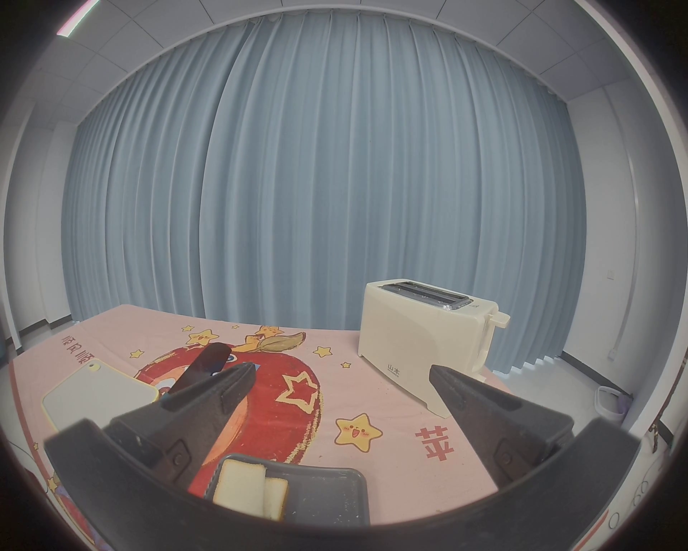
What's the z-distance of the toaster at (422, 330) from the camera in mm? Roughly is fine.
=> 246 mm
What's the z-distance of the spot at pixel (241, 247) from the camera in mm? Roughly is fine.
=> 919 mm
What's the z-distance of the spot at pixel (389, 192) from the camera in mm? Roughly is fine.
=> 875 mm
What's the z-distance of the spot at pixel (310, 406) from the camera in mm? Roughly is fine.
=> 243 mm
